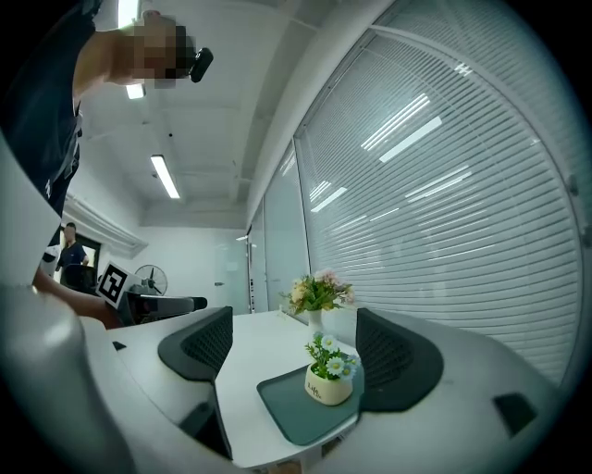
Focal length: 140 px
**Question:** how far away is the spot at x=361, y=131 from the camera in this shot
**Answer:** The spot at x=361, y=131 sits about 50.8 cm away.

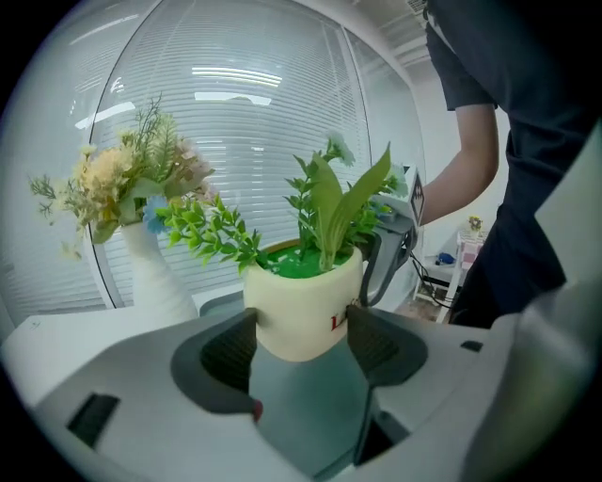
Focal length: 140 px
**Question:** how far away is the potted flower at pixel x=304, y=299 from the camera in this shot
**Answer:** The potted flower at pixel x=304, y=299 sits about 7.4 cm away.

